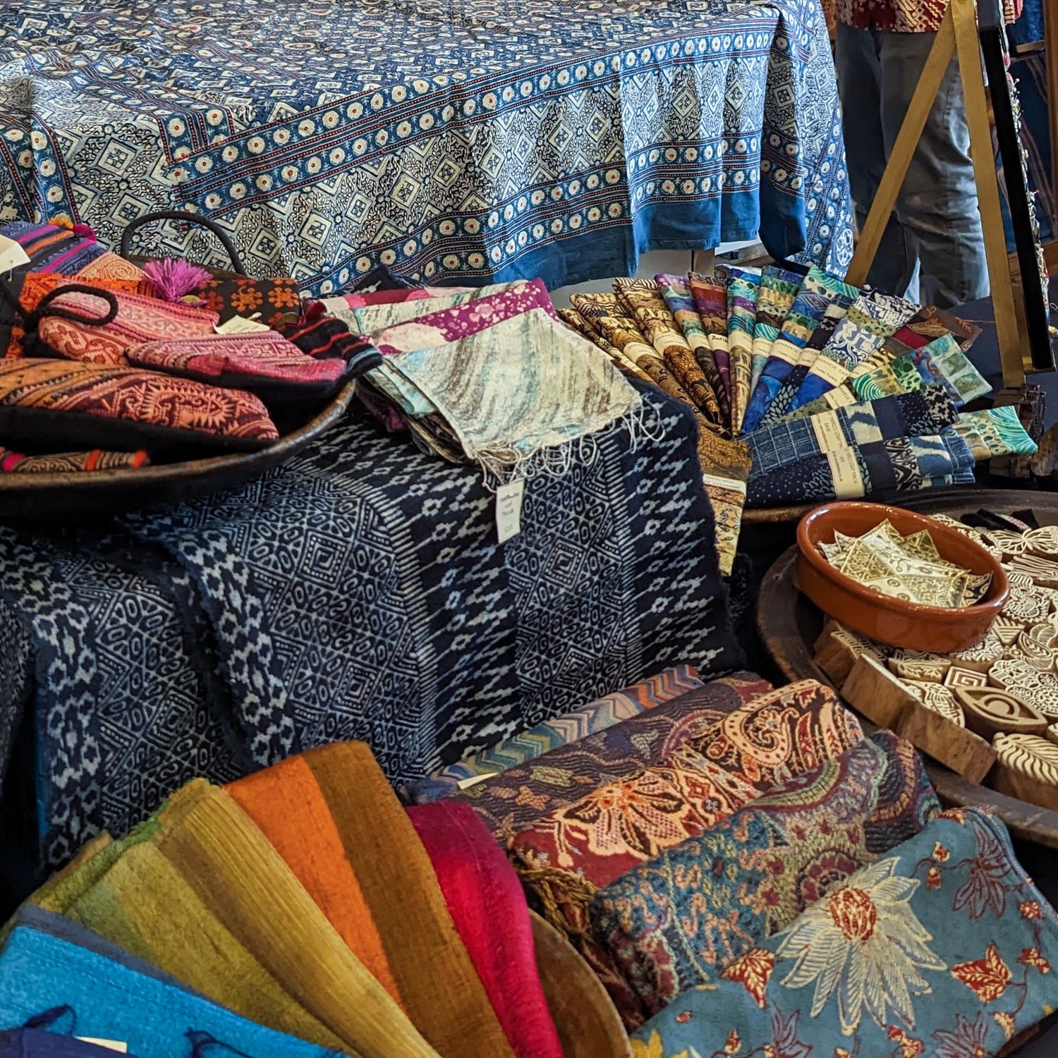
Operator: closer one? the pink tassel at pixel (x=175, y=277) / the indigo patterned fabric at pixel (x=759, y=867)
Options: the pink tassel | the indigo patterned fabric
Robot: the indigo patterned fabric
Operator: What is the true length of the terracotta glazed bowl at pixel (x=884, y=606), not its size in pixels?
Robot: 0.2 m
